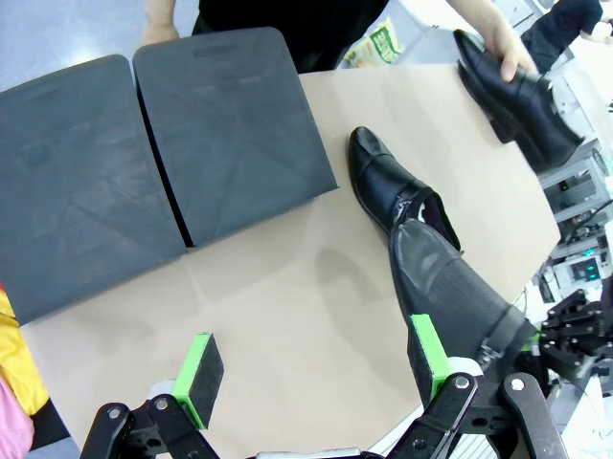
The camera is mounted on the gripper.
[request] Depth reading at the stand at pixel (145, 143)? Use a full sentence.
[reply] The stand at pixel (145, 143) appears at a camera distance of 34.4 cm.
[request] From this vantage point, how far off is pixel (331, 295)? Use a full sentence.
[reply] Pixel (331, 295) appears at a camera distance of 49.5 cm.
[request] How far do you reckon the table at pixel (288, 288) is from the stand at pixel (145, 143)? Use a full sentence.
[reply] The actual distance between the table at pixel (288, 288) and the stand at pixel (145, 143) is close to 26.3 cm.
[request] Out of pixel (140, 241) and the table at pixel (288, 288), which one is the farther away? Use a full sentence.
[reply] From the camera's viewpoint, the farther of pixel (140, 241) and the table at pixel (288, 288) is the table at pixel (288, 288).
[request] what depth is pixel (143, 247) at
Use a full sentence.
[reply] Pixel (143, 247) is at a depth of 34.1 cm.
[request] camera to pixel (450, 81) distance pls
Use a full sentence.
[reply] The distance between the lens and pixel (450, 81) is 80.0 cm.
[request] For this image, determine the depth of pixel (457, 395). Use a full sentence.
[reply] Relative to the camera, pixel (457, 395) sits at a depth of 8.3 cm.
